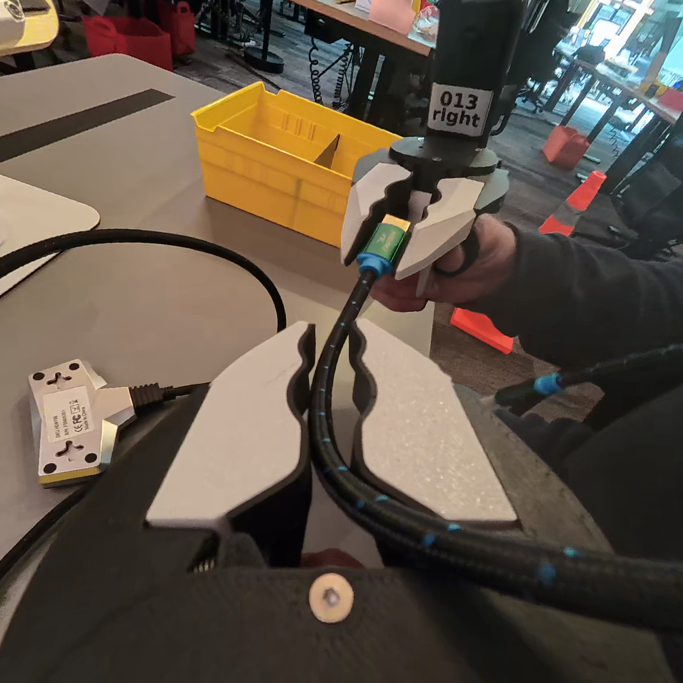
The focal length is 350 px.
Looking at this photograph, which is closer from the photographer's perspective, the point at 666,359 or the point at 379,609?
the point at 379,609

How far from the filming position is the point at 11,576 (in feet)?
0.646

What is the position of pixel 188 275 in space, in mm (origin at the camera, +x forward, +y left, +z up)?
(394, 173, 73)

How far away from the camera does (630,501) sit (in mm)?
251

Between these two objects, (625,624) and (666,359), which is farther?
(666,359)

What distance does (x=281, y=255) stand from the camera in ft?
1.521

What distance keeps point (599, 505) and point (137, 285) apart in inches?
17.83

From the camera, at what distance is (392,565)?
0.075 m

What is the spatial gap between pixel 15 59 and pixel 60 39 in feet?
2.654

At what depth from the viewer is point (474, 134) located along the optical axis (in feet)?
0.839

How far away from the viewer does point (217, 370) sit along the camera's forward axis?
12.81 inches

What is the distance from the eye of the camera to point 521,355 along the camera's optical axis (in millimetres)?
1641

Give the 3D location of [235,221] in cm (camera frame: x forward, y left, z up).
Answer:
(48.5, 14.7, 16.4)

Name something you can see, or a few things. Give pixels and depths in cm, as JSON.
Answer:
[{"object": "switch", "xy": [71, 424], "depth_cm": 24.2}, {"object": "table", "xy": [103, 296], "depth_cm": 34.4}, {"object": "thinner black lead", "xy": [149, 392], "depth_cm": 27.5}, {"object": "yellow bin", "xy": [276, 168], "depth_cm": 44.1}]

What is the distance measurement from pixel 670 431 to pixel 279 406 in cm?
31.7

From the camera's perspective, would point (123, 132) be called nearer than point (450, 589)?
No

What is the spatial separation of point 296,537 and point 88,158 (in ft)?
1.821

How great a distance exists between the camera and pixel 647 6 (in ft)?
16.006
